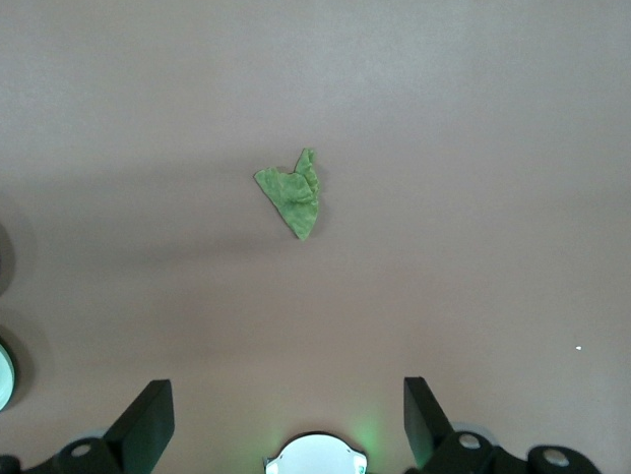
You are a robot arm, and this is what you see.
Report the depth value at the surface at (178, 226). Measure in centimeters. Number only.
57.8
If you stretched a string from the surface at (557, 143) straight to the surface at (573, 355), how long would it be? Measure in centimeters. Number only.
37.1
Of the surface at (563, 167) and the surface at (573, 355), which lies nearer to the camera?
surface at (563, 167)
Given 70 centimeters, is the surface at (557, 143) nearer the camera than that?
yes
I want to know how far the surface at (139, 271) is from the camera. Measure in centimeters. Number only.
59.7
